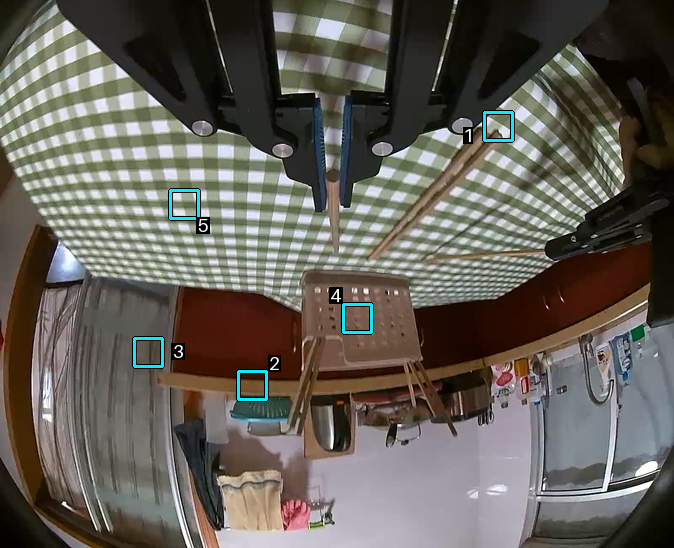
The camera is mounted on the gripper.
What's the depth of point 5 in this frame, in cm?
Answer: 24.0
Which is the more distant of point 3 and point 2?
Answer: point 3
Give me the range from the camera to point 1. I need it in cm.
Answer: 17.3
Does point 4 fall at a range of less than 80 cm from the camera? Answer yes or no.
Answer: Yes
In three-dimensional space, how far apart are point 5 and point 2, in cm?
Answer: 51.6
